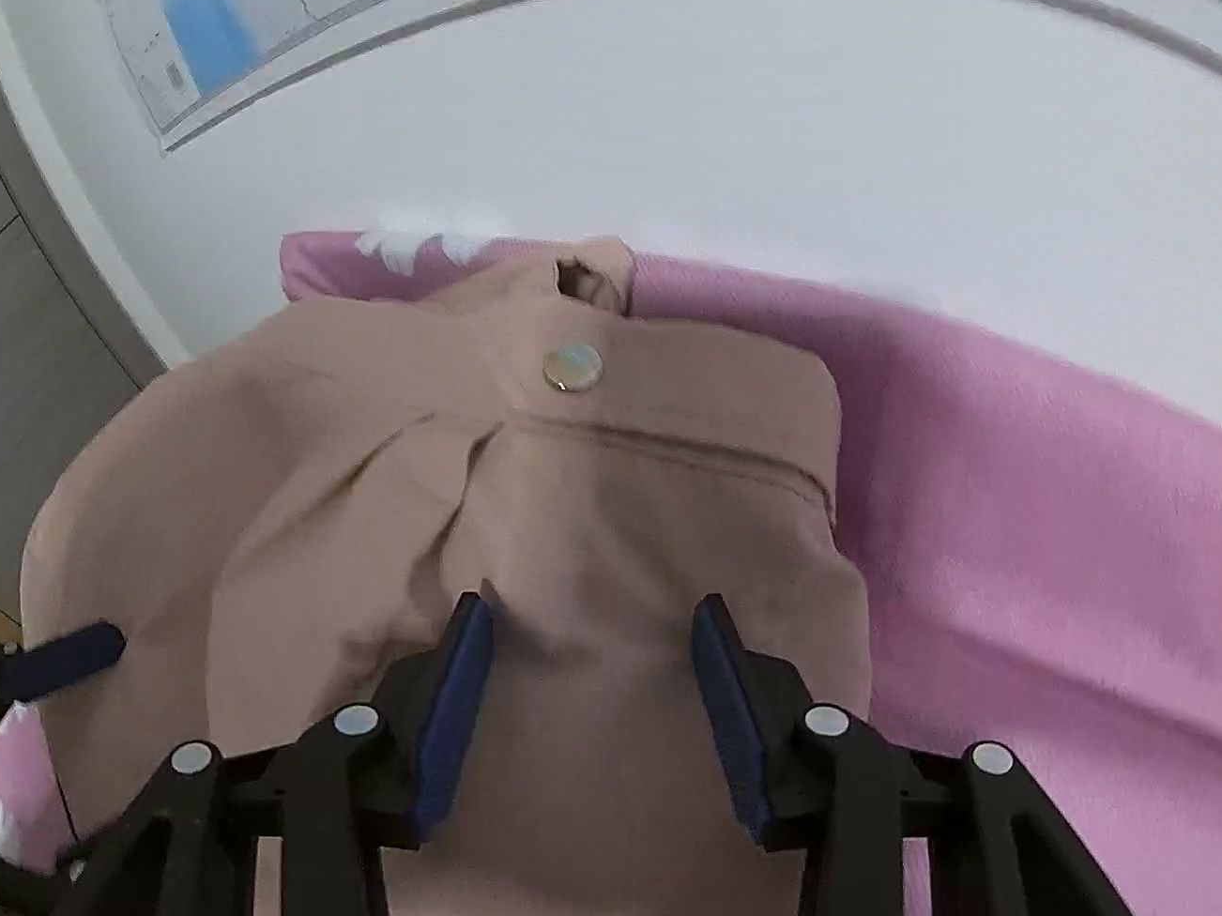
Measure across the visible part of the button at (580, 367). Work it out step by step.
Actual span: about 1.4 cm
Endpoints: (542, 367), (603, 367)
Span in pixels = 603 - 542 = 61 px
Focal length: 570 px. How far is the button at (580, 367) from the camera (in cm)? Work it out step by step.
Distance = focal length * actual span / span in pixels = 570 * 1.4 / 61 = 13.1 cm
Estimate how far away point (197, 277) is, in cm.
53.8
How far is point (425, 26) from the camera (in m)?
0.145
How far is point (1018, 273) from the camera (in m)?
0.105
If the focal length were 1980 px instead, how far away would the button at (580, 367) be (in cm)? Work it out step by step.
Distance = focal length * actual span / span in pixels = 1980 * 1.4 / 61 = 45.4 cm
